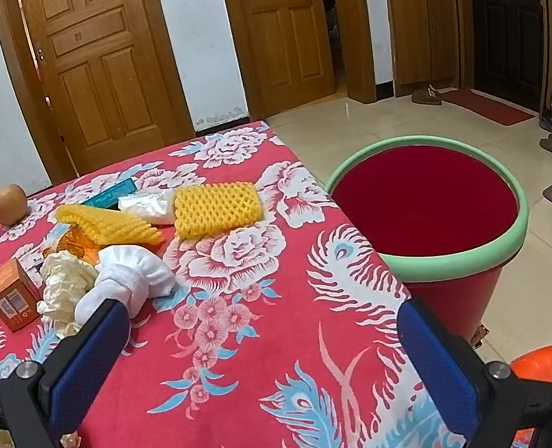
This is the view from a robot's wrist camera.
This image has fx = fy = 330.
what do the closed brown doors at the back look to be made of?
Probably wood
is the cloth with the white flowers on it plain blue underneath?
No, the flowered cloth has a red-pink background.
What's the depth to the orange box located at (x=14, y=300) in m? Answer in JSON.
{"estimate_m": 0.22}
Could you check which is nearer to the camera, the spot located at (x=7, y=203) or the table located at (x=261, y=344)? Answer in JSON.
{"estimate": "table"}
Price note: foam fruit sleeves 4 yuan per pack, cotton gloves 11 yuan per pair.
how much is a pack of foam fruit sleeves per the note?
4 yuan
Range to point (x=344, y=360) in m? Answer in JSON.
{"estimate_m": 0.18}
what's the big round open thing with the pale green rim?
It's a dark red bucket or bin.
